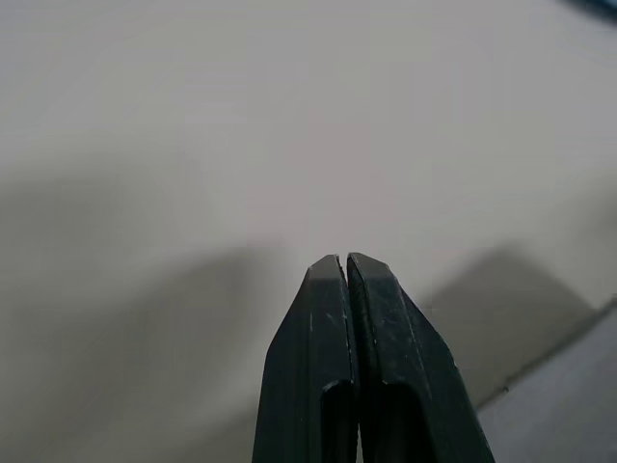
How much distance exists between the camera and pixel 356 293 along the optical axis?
0.252 ft

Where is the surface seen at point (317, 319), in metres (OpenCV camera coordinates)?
(0.001, 0.015, 0.067)

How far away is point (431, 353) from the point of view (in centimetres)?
6.3

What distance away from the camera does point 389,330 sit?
6.5cm

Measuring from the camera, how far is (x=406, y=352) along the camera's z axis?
6.1cm

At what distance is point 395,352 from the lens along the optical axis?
0.200 feet

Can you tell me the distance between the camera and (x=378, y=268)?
0.08 metres

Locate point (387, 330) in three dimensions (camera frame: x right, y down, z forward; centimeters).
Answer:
(1.3, 1.7, 6.5)

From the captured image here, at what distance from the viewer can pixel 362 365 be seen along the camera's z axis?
6.4 cm

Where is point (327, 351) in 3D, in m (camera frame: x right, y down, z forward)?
(0.003, 0.019, 0.061)

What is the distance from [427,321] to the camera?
0.226ft

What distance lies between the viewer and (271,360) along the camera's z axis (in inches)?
2.53
